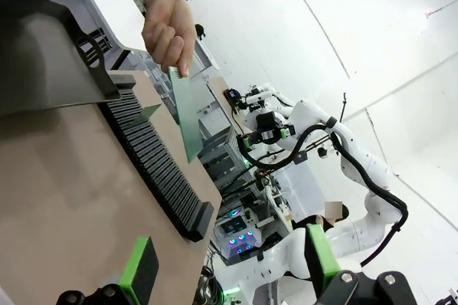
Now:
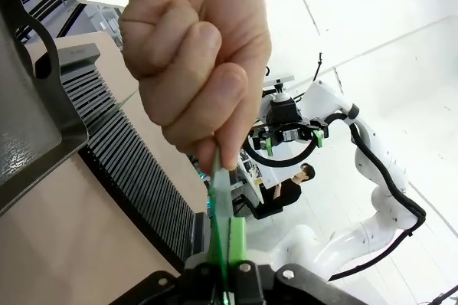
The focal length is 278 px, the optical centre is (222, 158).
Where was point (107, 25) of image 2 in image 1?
[150, 74]
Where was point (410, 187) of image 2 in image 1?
[441, 219]
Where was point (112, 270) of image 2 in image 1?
[127, 204]
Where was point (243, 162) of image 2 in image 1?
[274, 197]
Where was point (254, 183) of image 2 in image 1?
[285, 218]
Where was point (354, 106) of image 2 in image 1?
[332, 117]
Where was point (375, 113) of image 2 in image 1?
[407, 150]
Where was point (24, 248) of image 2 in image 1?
[76, 168]
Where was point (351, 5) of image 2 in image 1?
[376, 46]
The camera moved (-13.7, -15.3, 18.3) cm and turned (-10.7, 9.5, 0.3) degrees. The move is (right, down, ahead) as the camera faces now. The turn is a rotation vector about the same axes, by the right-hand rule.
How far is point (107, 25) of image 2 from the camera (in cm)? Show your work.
Same point in image 1: (150, 74)
Lens distortion: too large to triangulate
Depth ≈ 305.2 cm
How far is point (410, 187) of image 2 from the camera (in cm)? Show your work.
Same point in image 1: (441, 219)
Lens distortion: too large to triangulate
Depth ≈ 295.9 cm
